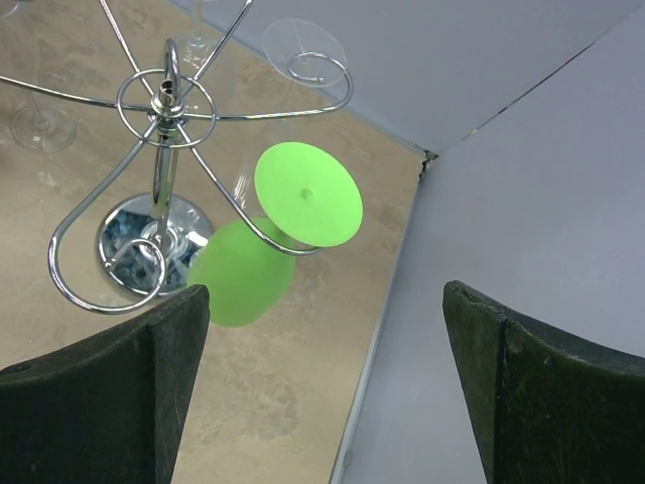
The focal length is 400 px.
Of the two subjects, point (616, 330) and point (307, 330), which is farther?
point (307, 330)

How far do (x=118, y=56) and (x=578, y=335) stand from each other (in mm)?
678

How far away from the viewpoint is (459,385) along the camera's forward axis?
17.98 inches

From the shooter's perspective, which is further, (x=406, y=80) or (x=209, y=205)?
(x=406, y=80)

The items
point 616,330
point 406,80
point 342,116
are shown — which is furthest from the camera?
point 342,116

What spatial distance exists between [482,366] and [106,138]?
57.4 cm

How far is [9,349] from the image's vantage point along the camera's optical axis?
0.432 metres

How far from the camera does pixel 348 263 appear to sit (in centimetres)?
63.0

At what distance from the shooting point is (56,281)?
18.1 cm

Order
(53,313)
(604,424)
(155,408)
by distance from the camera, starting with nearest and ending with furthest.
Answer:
(604,424) < (155,408) < (53,313)

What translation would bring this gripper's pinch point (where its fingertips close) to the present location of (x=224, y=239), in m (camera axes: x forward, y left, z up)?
(0.145, 0.077, 0.022)

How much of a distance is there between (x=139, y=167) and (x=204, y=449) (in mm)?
377

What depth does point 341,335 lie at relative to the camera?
1.942 feet

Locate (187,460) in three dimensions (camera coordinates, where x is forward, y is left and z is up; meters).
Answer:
(0.470, 0.170, -0.256)

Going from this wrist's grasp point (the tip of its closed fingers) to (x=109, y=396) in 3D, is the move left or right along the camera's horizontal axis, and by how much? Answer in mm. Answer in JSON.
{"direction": "left", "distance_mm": 45}

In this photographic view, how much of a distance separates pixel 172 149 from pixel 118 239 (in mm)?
285

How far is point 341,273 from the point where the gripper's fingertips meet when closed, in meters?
0.471

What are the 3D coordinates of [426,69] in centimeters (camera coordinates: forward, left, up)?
(62.4, -15.5, 28.3)

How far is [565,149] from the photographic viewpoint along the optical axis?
0.475 metres

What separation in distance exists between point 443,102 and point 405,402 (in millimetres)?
485

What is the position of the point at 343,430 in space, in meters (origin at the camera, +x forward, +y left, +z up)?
(0.555, -0.020, -0.257)

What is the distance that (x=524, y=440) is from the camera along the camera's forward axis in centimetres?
9.1

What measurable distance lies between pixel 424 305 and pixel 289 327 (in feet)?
0.663

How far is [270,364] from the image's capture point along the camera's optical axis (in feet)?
1.770

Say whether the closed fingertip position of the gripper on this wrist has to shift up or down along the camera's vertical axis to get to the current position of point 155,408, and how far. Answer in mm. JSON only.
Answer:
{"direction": "down", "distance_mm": 26}

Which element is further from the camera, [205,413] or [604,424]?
[205,413]

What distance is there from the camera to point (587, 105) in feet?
1.564
